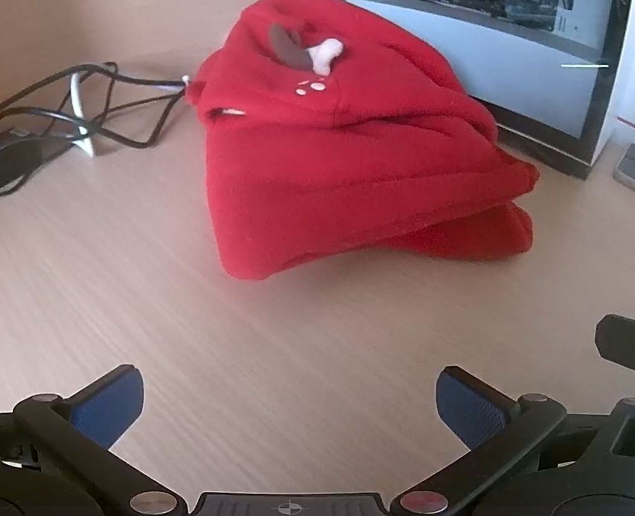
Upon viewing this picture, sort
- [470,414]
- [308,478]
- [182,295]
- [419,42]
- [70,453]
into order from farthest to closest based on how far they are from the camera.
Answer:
[419,42] → [182,295] → [308,478] → [470,414] → [70,453]

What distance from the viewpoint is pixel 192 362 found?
0.714 feet

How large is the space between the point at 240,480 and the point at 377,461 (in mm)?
58

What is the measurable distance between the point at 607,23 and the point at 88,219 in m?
0.47

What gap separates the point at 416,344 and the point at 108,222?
0.22 m

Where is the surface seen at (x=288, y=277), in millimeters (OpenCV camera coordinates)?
(-17, 12, 273)

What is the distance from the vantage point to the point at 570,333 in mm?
248

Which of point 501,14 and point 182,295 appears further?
point 501,14

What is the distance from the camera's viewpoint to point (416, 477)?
17.8cm

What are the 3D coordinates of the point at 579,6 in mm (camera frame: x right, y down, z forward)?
(250, -235, 339)

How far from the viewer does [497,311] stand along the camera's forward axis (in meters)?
0.26

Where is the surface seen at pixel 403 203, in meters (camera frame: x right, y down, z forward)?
(0.047, -0.030, 0.253)

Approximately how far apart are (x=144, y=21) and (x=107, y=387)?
17.70 inches

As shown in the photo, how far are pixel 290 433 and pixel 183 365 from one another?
6.4cm

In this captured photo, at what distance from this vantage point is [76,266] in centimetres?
26.7

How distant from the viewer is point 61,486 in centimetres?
5.8

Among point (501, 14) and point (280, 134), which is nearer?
point (280, 134)

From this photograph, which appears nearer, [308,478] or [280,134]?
[308,478]

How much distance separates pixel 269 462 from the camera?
0.18 m

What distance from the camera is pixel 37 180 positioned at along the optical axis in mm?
350

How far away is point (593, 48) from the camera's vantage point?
1.144 feet

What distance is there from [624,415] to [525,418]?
0.077 feet

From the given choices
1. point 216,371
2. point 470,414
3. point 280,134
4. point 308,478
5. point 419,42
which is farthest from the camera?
point 419,42
